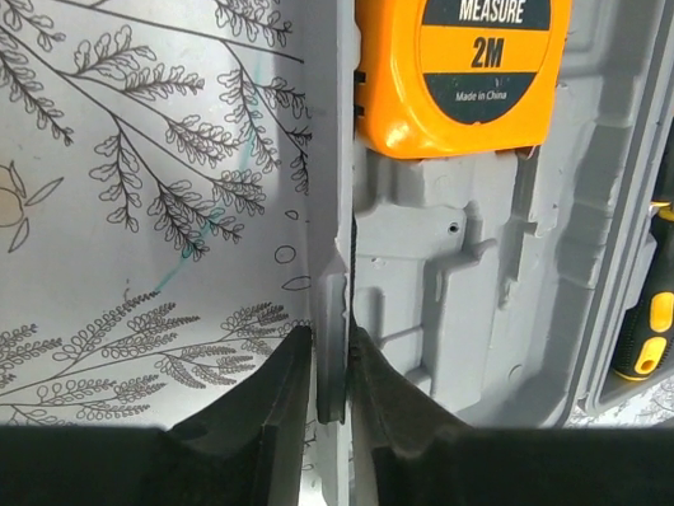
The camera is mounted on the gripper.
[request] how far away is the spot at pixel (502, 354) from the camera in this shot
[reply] Depth: 19.1 cm.
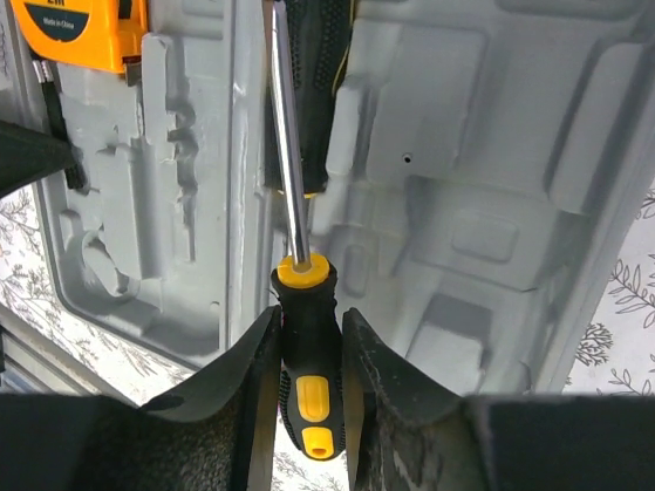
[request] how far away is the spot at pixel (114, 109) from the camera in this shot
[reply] Depth: 19.6 cm.
